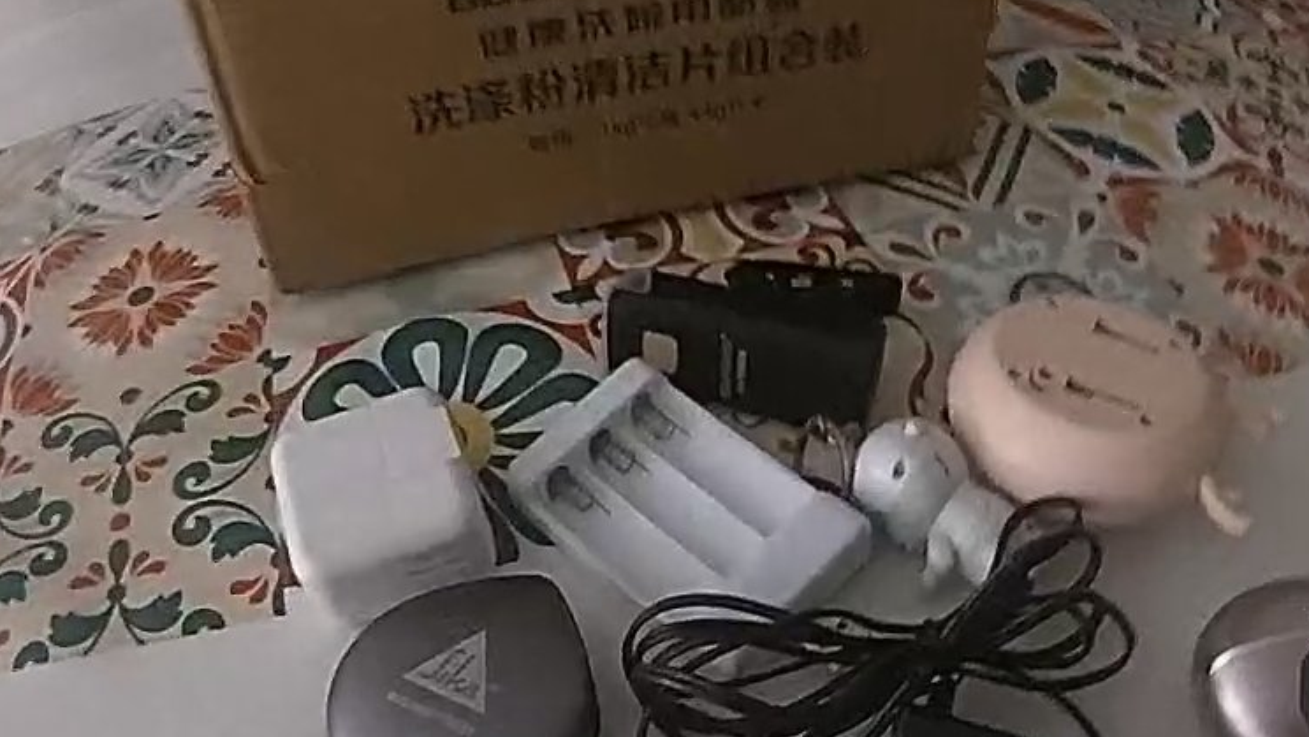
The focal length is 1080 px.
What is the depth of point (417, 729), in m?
0.204
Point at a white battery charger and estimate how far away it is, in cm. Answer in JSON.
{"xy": [373, 489], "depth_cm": 24.1}
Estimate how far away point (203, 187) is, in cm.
38.8
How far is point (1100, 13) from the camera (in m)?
0.410
